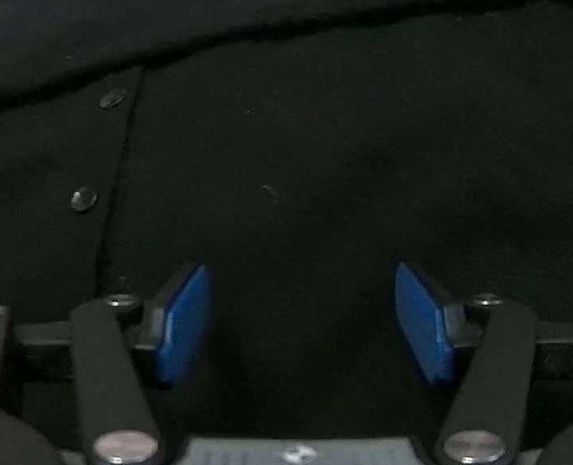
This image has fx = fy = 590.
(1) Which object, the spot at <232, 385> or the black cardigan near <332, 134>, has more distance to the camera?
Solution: The black cardigan near <332, 134>.
